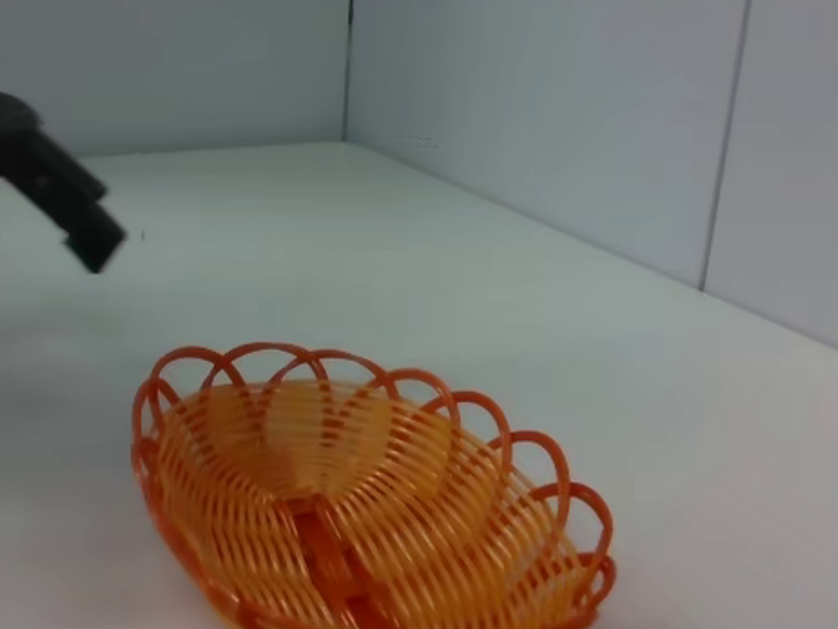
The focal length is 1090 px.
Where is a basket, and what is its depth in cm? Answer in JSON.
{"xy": [336, 512], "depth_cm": 35.9}
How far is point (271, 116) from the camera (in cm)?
91.5
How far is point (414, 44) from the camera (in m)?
0.834
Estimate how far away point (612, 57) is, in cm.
64.8
